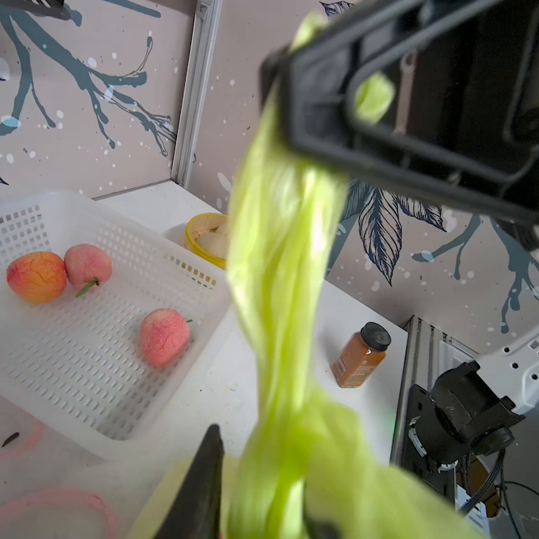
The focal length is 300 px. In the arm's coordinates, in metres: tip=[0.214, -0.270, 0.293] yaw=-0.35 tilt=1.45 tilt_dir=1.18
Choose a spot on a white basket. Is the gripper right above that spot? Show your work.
White basket: pixel (56, 354)
Going straight down, the gripper lands at: (251, 434)
Offset right in the image ≈ -0.171 m
Offset up in the image ≈ 0.208 m
Image right, in the arm's axes = (cos(yaw), sin(yaw)) = (cos(-0.35), sin(-0.35)) = (0.939, -0.343)
Image up, in the arm's axes = (-sin(yaw), cos(yaw)) = (0.343, 0.939)
Move = offset right × image right + offset up × image up = -0.171 × (0.939, -0.343) + 0.208 × (0.343, 0.939) = (-0.089, 0.254) m
Goal = tip + move = (0.214, -0.270) + (-0.089, 0.254) = (0.125, -0.016) m
Length of the move = √((-0.089)² + 0.254²) = 0.269 m
Lined up (within 0.02 m)? 0.269 ≥ 0.02, so no
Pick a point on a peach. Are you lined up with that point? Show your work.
Peach: pixel (35, 272)
Going straight down, the gripper lands at: (251, 434)
Offset right in the image ≈ -0.226 m
Offset up in the image ≈ 0.273 m
Image right, in the arm's axes = (cos(yaw), sin(yaw)) = (cos(-0.35), sin(-0.35)) = (0.939, -0.343)
Image up, in the arm's axes = (-sin(yaw), cos(yaw)) = (0.343, 0.939)
Move = offset right × image right + offset up × image up = -0.226 × (0.939, -0.343) + 0.273 × (0.343, 0.939) = (-0.119, 0.334) m
Goal = tip + move = (0.214, -0.270) + (-0.119, 0.334) = (0.095, 0.064) m
Length of the move = √((-0.119)² + 0.334²) = 0.355 m
Lined up (within 0.02 m)? 0.355 ≥ 0.02, so no
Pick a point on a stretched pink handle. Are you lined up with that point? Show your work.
Stretched pink handle: pixel (50, 497)
Going straight down, the gripper lands at: (251, 434)
Offset right in the image ≈ -0.109 m
Offset up in the image ≈ 0.072 m (as if seen from straight overhead; perspective puts the point's pixel below the landing spot)
Image right, in the arm's axes = (cos(yaw), sin(yaw)) = (cos(-0.35), sin(-0.35)) = (0.939, -0.343)
Image up, in the arm's axes = (-sin(yaw), cos(yaw)) = (0.343, 0.939)
Move = offset right × image right + offset up × image up = -0.109 × (0.939, -0.343) + 0.072 × (0.343, 0.939) = (-0.078, 0.105) m
Goal = tip + move = (0.214, -0.270) + (-0.078, 0.105) = (0.136, -0.165) m
Length of the move = √((-0.078)² + 0.105²) = 0.131 m
Lined up (within 0.02 m)? 0.131 ≥ 0.02, so no
